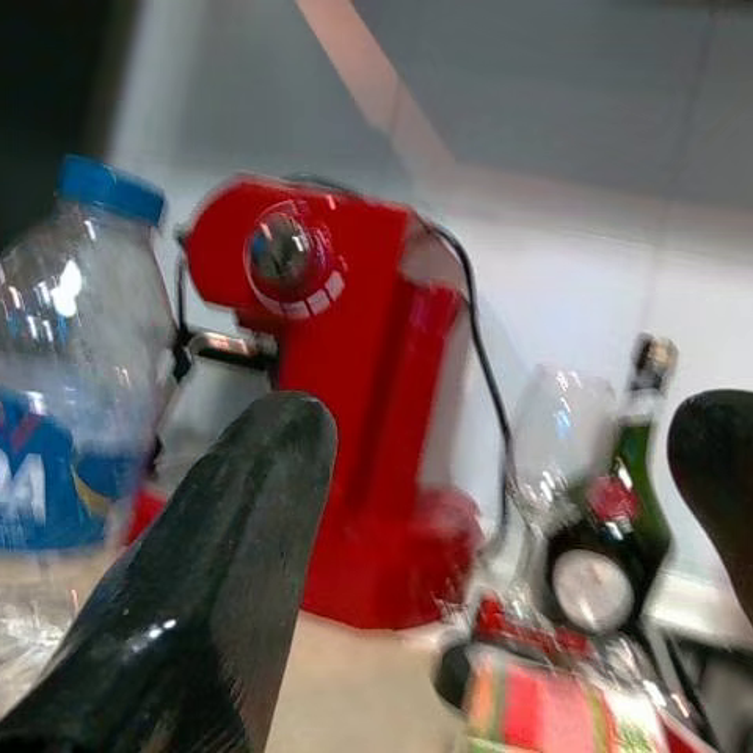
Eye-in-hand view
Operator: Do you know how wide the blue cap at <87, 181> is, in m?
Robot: Roughly 0.012 m.
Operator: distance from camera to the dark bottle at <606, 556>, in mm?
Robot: The camera is 470 mm from the dark bottle at <606, 556>.
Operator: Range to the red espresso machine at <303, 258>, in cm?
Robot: 41.7 cm or so.
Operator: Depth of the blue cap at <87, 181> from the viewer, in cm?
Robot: 18.9 cm, roughly.
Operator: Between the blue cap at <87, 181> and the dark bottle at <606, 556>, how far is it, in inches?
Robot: approx 16.0 in
